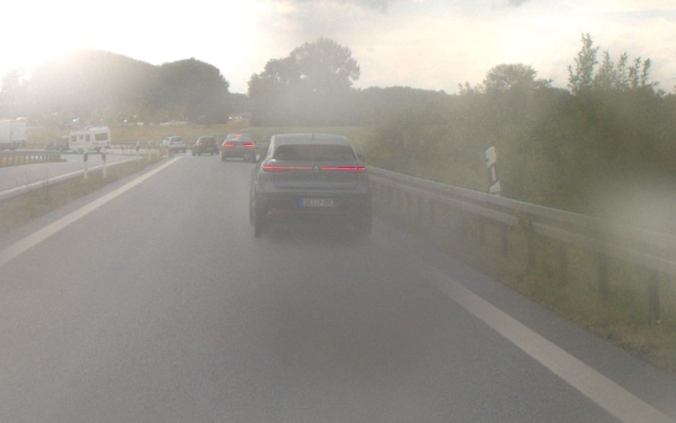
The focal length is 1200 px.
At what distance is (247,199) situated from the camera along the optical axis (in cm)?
1676

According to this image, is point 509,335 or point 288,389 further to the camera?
point 509,335

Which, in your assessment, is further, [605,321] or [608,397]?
[605,321]

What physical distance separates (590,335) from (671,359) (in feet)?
3.01

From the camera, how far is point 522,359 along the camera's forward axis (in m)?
8.52

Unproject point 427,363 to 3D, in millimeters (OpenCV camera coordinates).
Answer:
(593, 965, 8199)

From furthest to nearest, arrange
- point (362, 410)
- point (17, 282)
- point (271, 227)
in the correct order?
1. point (271, 227)
2. point (17, 282)
3. point (362, 410)

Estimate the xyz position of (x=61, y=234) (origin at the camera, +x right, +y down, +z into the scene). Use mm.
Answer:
(-4302, 342, 18549)

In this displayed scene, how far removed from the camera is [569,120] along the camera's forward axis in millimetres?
20889

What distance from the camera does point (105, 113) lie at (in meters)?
39.6

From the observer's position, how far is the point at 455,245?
16.5 metres

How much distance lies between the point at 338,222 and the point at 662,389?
380 inches

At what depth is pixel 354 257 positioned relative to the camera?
1696 centimetres

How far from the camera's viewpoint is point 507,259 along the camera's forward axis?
48.6 ft

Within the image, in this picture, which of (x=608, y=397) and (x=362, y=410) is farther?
(x=608, y=397)

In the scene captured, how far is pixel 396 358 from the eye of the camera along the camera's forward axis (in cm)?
842

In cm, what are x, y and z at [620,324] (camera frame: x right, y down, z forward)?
(231, 87, 1012)

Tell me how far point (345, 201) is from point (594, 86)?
7347 millimetres

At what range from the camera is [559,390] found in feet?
24.4

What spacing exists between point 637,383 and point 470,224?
35.7 ft

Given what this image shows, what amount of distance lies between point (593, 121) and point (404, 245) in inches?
268

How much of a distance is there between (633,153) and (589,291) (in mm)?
5461

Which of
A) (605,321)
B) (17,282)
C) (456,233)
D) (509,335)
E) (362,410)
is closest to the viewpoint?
(362,410)
